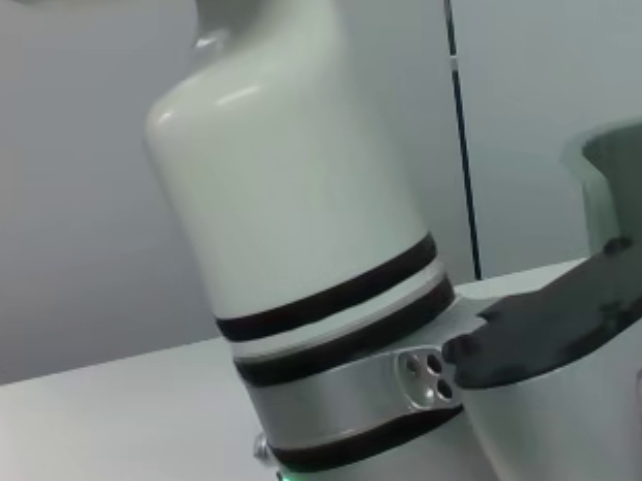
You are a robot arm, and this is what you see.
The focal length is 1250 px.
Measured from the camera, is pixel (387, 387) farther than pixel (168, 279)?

No.

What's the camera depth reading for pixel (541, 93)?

964 mm.

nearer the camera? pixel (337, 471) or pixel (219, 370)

Pixel (337, 471).

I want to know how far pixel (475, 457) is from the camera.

320 mm.

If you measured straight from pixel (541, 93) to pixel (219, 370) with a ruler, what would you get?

337 mm.

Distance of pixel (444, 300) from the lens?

332 mm.

